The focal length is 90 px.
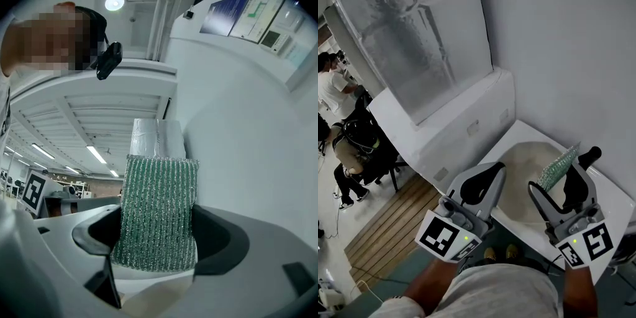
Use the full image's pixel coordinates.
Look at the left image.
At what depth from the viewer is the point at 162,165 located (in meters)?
0.108

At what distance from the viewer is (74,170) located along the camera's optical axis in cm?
407.5

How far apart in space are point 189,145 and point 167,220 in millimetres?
652

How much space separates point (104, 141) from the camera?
2371mm

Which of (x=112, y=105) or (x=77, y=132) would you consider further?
(x=77, y=132)

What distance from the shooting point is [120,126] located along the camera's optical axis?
76.29 inches

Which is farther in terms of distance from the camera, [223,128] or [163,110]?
[163,110]

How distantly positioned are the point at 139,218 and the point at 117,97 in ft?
5.810

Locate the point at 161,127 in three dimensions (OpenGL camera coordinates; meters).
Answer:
(0.017, 0.232, -0.661)

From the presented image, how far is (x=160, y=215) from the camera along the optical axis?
0.094m

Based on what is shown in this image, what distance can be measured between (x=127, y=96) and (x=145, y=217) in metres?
1.721

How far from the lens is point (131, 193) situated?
9.9 cm

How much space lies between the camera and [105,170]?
14.856ft

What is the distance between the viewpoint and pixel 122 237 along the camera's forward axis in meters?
0.084

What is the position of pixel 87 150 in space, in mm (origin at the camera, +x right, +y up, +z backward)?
(-2443, 290, -2711)

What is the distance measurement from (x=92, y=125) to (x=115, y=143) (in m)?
0.826

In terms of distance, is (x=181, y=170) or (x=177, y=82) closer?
(x=181, y=170)
